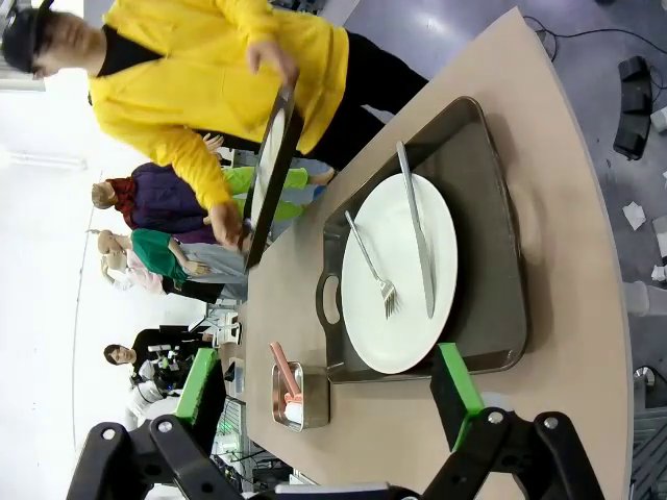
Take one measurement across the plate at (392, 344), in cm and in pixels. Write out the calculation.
True size ≈ 23.0 cm
Edge pixels: (392, 373), (405, 192)
Size in the image = sqrt((405 - 392)^2 + (373 - 192)^2) = 181 px
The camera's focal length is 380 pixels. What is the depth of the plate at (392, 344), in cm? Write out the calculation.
Distance from the camera = focal length * true size / size in the image = 380 * 23.0 / 181 = 48.3 cm
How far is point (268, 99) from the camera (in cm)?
77.6
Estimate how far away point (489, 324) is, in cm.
34.8
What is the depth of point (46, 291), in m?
3.392
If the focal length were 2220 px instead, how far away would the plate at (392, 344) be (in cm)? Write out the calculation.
Distance from the camera = focal length * true size / size in the image = 2220 * 23.0 / 181 = 282.1 cm
